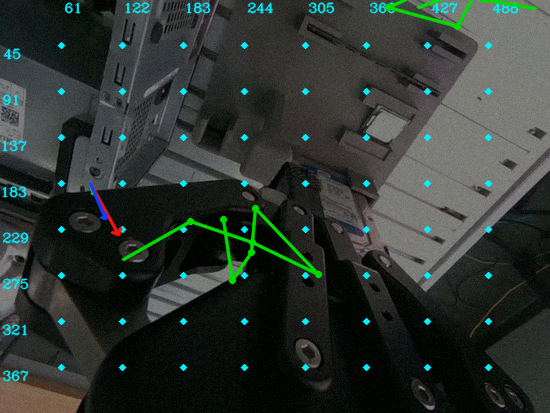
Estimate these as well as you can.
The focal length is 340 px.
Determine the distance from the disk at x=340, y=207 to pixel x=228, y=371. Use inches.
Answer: 10.3
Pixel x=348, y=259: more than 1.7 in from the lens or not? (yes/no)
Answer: Yes.
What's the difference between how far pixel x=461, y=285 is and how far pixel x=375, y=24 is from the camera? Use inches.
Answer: 49.4
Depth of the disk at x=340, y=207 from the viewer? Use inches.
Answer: 12.2
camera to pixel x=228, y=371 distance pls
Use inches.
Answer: 2.4
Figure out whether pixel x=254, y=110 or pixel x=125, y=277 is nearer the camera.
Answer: pixel x=125, y=277
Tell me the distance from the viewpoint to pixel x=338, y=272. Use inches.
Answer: 4.1
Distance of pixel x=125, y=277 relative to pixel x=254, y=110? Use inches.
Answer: 12.0
